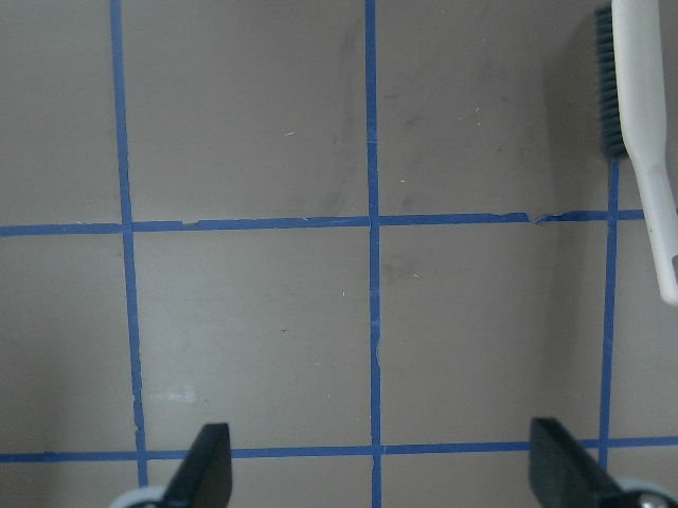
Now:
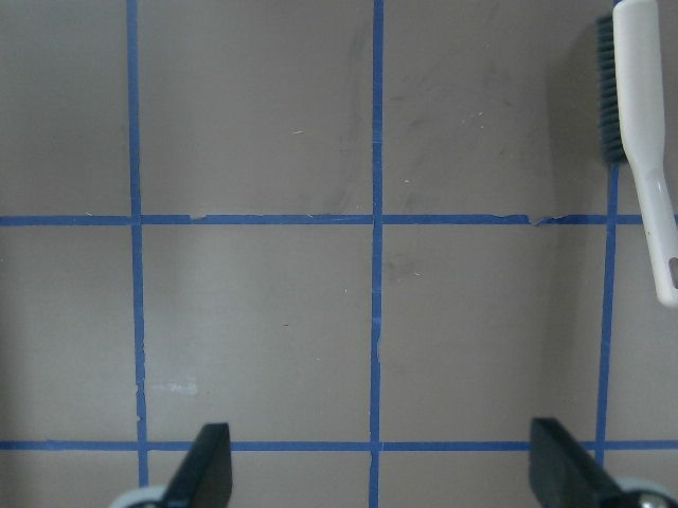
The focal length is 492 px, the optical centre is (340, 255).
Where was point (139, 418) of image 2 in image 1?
[137, 428]
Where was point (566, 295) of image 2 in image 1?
[567, 293]
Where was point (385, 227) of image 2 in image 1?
[381, 228]
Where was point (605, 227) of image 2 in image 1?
[606, 223]
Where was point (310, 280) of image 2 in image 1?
[307, 285]
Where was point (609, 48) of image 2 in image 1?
[608, 40]
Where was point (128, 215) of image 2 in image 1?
[119, 222]
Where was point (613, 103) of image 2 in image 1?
[613, 96]
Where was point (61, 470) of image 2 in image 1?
[61, 481]
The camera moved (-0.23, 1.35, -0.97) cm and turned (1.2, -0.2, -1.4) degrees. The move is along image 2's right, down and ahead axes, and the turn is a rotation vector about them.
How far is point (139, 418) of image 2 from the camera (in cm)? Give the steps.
Same point in image 1: (137, 428)
Lens distortion: small
Corrected for the turn = (137, 428) rotated by (-1.2, 0.2, 1.4) degrees = (133, 434)
Parallax in y = 434 - 418 = 16 px
Pixels from centre = 434 - 255 = 179 px
Depth = (focal length × move down - pixels from centre × move ahead) / parallax = (492 × 1.35 - 179 × (-0.97)) / 16 = (664.2 - (-173.63)) / 16 = 837.83 / 16 = 52.4 cm
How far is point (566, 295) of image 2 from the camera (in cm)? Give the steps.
Same point in image 1: (567, 293)
Lens distortion: small
Corrected for the turn = (567, 293) rotated by (-1.2, 0.2, 1.4) degrees = (568, 309)
Parallax in y = 309 - 295 = 14 px
Pixels from centre = 309 - 255 = 54 px
Depth = (focal length × move down - pixels from centre × move ahead) / parallax = (492 × 1.35 - 54 × (-0.97)) / 14 = (664.2 - (-52.38)) / 14 = 716.58 / 14 = 51.2 cm
